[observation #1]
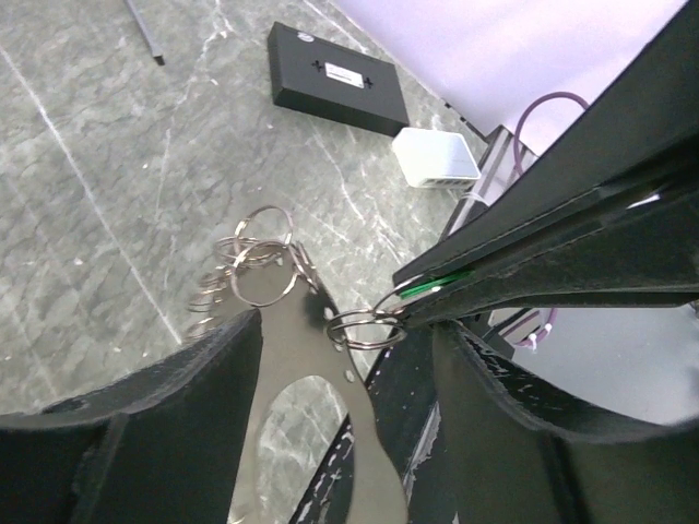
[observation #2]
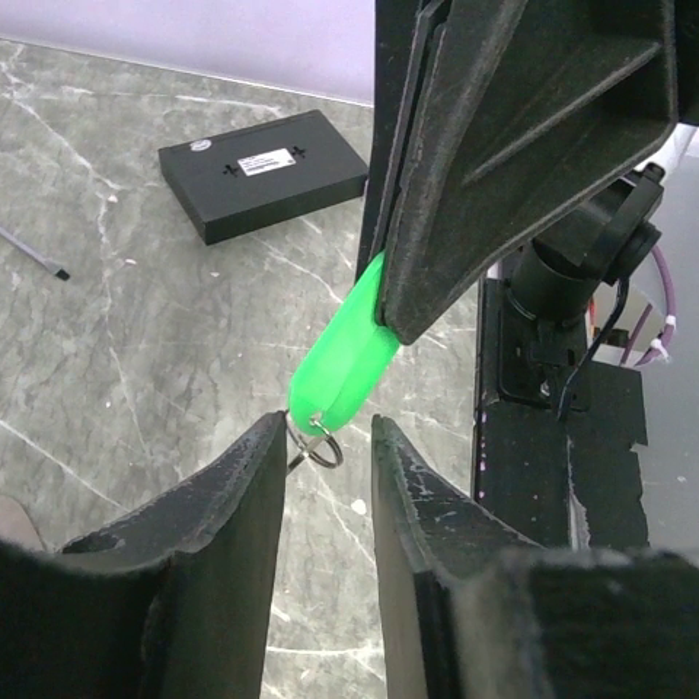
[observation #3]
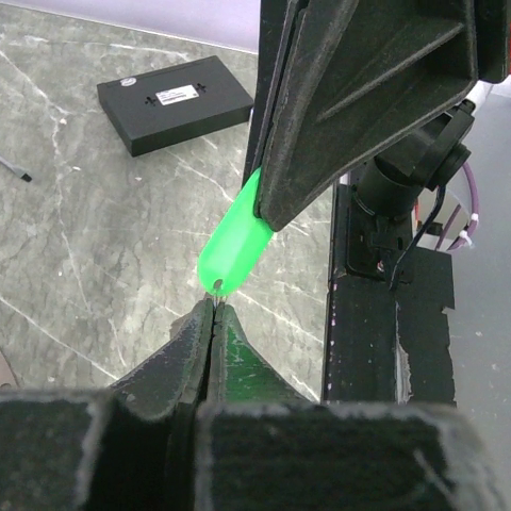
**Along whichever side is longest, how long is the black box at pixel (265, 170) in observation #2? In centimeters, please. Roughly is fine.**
Based on the photo, the length of the black box at pixel (265, 170) in observation #2 is estimated at 16cm.

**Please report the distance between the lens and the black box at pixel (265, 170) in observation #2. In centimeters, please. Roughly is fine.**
The camera's distance to the black box at pixel (265, 170) in observation #2 comes out to 54cm.

